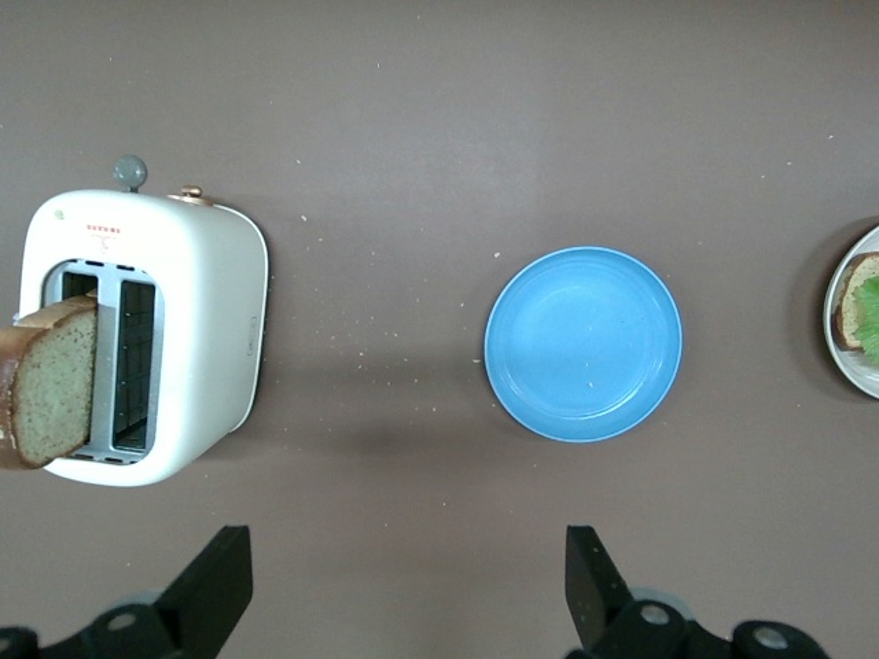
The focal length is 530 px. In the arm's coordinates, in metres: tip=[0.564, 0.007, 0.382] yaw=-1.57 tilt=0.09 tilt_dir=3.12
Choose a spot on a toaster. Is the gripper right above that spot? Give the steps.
Toaster: pixel (175, 264)
Where the gripper would land: (434, 328)
Gap right in the picture: about -0.182 m
Gap up in the picture: about 0.077 m
Picture right, in the arm's axes = (cos(yaw), sin(yaw)) = (cos(-1.57), sin(-1.57)) = (0.001, -1.000)
Picture up, in the arm's axes = (-sin(yaw), cos(yaw)) = (1.000, 0.001)
Move = gap right * picture right + gap up * picture up = -0.182 * (0.001, -1.000) + 0.077 * (1.000, 0.001) = (0.077, 0.182) m
Target = tip + move = (0.564, 0.007) + (0.077, 0.182) = (0.641, 0.189) m
Distance to move = sqrt(0.077^2 + 0.182^2) = 0.198 m
Lined up (within 0.02 m)? 0.198 >= 0.02, so no
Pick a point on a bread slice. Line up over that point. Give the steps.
Bread slice: pixel (47, 353)
Where the gripper would land: (434, 328)
Gap right in the picture: about -0.246 m
Gap up in the picture: about 0.023 m (measured parallel to the ground, though from here the point appears below the landing spot)
Picture right, in the arm's axes = (cos(yaw), sin(yaw)) = (cos(-1.57), sin(-1.57)) = (0.001, -1.000)
Picture up, in the arm's axes = (-sin(yaw), cos(yaw)) = (1.000, 0.001)
Move = gap right * picture right + gap up * picture up = -0.246 * (0.001, -1.000) + 0.023 * (1.000, 0.001) = (0.023, 0.246) m
Target = tip + move = (0.564, 0.007) + (0.023, 0.246) = (0.587, 0.253) m
Distance to move = sqrt(0.023^2 + 0.246^2) = 0.247 m
Lined up before the move (within 0.02 m)? 0.247 >= 0.02, so no
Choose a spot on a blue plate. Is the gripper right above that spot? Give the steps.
Blue plate: pixel (584, 337)
Where the gripper would land: (434, 328)
Gap right in the picture: about 0.153 m
Gap up in the picture: about -0.010 m
Picture right, in the arm's axes = (cos(yaw), sin(yaw)) = (cos(-1.57), sin(-1.57)) = (0.001, -1.000)
Picture up, in the arm's axes = (-sin(yaw), cos(yaw)) = (1.000, 0.001)
Move = gap right * picture right + gap up * picture up = 0.153 * (0.001, -1.000) + (-0.010) * (1.000, 0.001) = (-0.010, -0.153) m
Target = tip + move = (0.564, 0.007) + (-0.010, -0.153) = (0.554, -0.146) m
Distance to move = sqrt((-0.010)^2 + (-0.153)^2) = 0.153 m
Lined up (within 0.02 m)? 0.153 >= 0.02, so no
